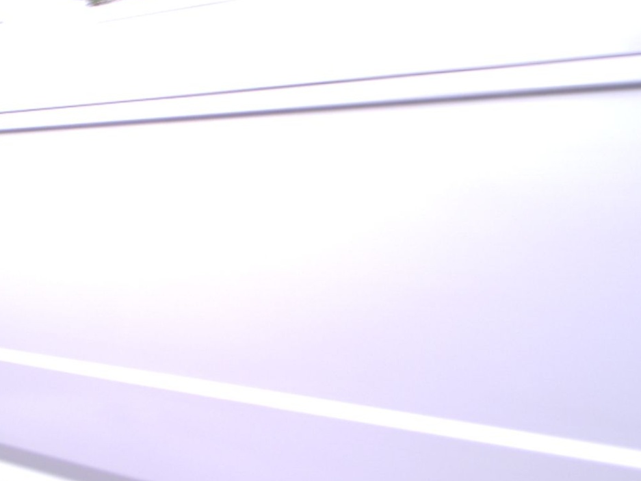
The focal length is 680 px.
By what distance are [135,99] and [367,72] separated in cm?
70

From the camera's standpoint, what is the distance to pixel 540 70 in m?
1.36

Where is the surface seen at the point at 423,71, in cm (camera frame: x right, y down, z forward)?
(20, -33, 148)

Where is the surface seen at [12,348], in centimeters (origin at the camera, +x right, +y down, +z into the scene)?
(-90, 30, 185)

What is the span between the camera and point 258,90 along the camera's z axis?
1706mm

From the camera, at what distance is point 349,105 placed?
1691 mm

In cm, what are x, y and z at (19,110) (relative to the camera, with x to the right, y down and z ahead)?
(-95, -40, 207)

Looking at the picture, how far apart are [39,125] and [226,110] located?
69 centimetres

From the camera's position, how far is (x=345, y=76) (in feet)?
5.23

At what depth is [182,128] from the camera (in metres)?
1.84

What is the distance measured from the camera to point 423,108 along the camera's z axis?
1452 millimetres

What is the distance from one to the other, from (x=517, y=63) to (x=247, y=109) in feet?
1.99

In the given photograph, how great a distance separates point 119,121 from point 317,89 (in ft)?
2.10

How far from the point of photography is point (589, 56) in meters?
1.33

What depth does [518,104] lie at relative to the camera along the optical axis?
5.07ft

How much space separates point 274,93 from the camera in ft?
5.75
